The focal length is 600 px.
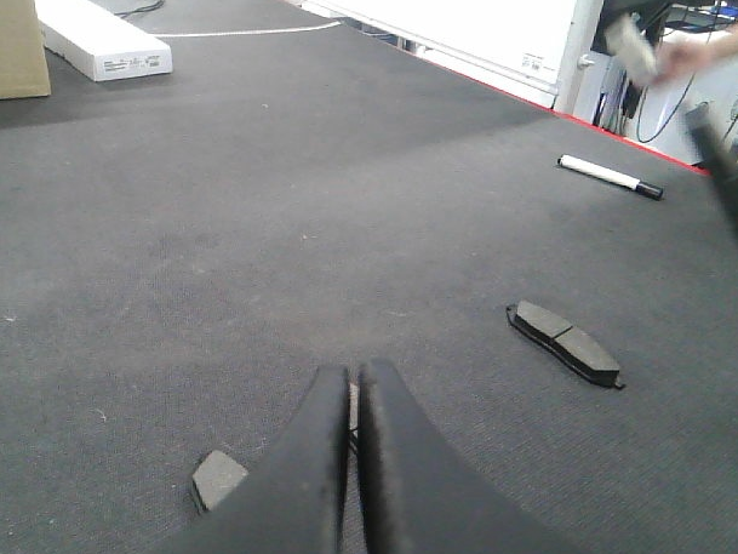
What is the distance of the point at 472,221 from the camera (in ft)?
2.286

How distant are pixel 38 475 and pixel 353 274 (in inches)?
12.11

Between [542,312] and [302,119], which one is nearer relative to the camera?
[542,312]

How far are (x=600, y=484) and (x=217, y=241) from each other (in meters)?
0.403

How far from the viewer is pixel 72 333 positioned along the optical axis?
0.473 metres

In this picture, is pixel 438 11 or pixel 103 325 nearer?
pixel 103 325

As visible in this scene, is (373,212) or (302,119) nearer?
(373,212)

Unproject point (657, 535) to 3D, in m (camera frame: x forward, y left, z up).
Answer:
(0.385, -0.178, -0.159)

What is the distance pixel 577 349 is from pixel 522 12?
2.725 feet

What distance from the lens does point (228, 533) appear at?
0.227 feet

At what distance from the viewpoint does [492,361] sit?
1.625ft

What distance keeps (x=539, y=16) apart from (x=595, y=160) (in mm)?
357

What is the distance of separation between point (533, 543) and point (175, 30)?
145.5 centimetres

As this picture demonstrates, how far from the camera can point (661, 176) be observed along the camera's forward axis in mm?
861

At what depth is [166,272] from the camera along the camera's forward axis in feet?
1.813

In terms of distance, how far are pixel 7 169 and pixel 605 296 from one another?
0.677 meters

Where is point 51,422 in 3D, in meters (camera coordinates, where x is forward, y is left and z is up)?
(0.401, 0.212, -0.097)

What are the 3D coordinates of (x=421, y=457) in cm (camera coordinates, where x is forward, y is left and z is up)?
(8.8, -0.7, -2.6)

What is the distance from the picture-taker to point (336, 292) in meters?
0.553

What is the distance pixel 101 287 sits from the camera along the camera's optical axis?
1.719 feet

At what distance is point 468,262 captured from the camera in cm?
62.1

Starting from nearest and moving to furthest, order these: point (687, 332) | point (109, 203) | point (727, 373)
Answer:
point (727, 373) < point (687, 332) < point (109, 203)

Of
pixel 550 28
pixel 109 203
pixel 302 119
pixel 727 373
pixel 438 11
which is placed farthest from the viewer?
pixel 438 11
